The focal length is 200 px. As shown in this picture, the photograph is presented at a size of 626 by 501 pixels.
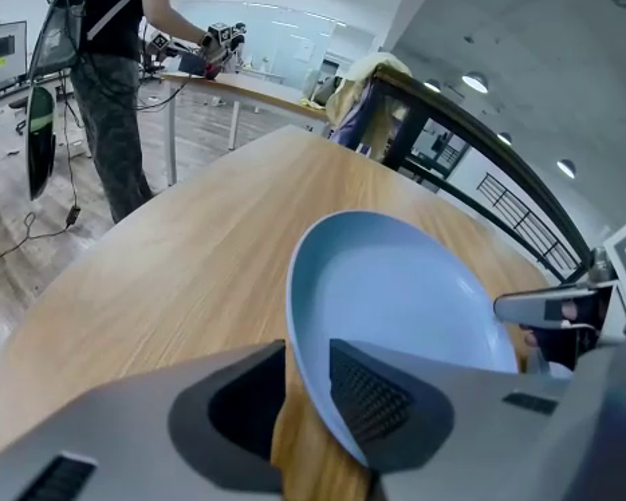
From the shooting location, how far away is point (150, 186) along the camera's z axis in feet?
3.868

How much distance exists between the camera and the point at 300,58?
10.379 feet

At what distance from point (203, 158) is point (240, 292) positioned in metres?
1.995

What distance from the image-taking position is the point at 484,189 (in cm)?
557.7

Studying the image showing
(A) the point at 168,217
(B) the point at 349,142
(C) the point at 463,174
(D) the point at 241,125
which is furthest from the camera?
(C) the point at 463,174

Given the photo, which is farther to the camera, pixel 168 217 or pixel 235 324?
pixel 168 217

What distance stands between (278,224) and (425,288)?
173 mm

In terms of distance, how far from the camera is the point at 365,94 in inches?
20.26

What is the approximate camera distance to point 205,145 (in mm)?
1820

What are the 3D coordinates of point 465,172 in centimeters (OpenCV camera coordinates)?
(521.7, -260.9, 569.9)

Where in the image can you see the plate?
(412,298)

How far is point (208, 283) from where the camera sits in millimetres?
136

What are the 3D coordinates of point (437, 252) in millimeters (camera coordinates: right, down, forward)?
(152, 3, 226)

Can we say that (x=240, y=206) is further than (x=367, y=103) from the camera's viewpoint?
No

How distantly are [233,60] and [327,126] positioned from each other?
3.522 meters

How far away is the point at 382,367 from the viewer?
0.076 meters

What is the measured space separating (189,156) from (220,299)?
205.1 cm

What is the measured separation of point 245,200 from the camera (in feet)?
0.701

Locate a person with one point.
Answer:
(123, 56)
